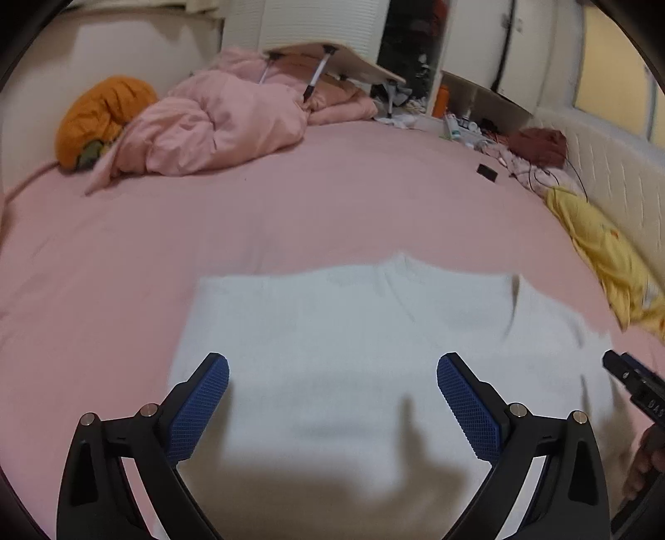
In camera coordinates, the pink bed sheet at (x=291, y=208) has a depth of 12.0 inches.
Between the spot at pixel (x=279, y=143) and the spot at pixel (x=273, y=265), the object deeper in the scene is the spot at pixel (x=279, y=143).
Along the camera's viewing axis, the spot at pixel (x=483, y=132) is 46.9 inches out.
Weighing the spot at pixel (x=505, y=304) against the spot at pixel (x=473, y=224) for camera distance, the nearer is the spot at pixel (x=505, y=304).
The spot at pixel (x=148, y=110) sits 11.5 inches from the camera.
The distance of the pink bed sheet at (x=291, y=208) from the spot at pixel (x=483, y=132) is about 62.5 inches.
